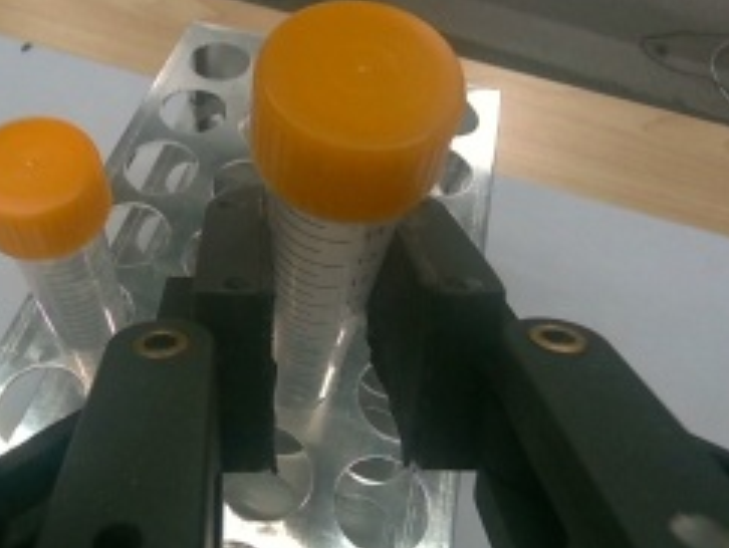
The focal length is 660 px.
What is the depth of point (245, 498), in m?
0.124
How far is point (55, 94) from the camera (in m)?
0.290
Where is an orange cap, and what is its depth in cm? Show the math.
Position in the image: (37, 188)
Edges: (16, 121), (56, 256)
Span in the image = sqrt((56 - 16)^2 + (256 - 121)^2) = 141 px
True span: about 2.2 cm
Distance from the camera = focal length * true span / span in the image = 660 * 2.2 / 141 = 10.3 cm
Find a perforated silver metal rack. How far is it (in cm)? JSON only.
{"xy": [338, 525], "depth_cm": 12.3}
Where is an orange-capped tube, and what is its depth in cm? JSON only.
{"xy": [356, 76], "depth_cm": 5.8}
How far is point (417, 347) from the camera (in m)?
0.080
